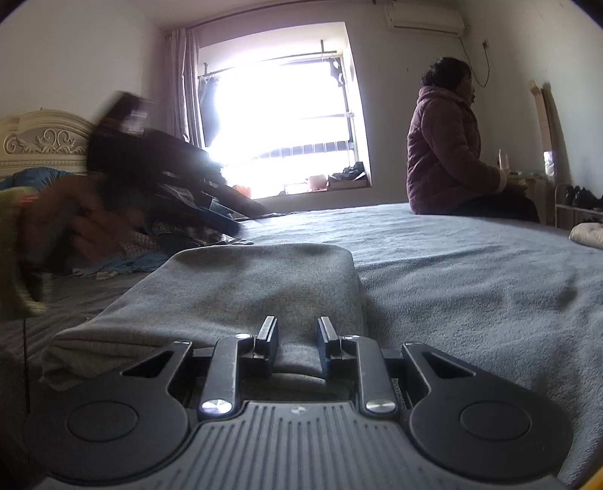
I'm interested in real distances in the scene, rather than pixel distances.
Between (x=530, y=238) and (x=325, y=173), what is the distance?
109.23 inches

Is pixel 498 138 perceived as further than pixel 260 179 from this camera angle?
No

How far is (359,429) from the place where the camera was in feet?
0.166

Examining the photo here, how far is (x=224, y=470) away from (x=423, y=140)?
1.228 metres

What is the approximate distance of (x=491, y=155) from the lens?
213.3 centimetres

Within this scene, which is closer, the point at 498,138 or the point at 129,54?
the point at 129,54

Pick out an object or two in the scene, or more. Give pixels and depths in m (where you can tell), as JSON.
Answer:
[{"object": "folded grey garment", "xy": [256, 286]}, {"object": "grey bed cover", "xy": [470, 282], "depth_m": 0.263}, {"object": "headboard", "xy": [41, 139]}, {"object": "maroon jacket", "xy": [444, 150], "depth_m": 0.930}]

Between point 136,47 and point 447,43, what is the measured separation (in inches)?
118.82

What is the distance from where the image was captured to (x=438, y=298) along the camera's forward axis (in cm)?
22.8

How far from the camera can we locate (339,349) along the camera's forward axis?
0.318 ft

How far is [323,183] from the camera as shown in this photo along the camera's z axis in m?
2.825

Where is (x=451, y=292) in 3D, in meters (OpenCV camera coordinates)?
(0.142, 0.032, 0.238)

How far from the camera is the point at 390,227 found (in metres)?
0.729

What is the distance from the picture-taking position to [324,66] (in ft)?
8.586

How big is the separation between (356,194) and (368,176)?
23.9cm

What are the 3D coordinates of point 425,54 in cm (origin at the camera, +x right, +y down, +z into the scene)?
(123.1, -201.8, 203.6)

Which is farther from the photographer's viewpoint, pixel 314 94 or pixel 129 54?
pixel 314 94

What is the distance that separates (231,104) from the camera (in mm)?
2667
